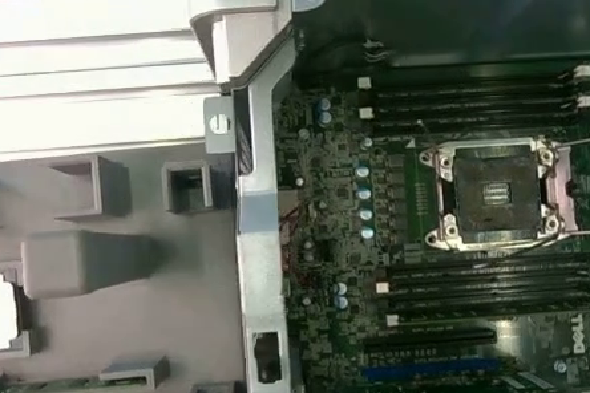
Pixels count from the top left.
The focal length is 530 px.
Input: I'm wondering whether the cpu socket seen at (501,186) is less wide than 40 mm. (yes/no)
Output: no
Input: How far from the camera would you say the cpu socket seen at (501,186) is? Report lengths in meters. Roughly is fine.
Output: about 0.36 m
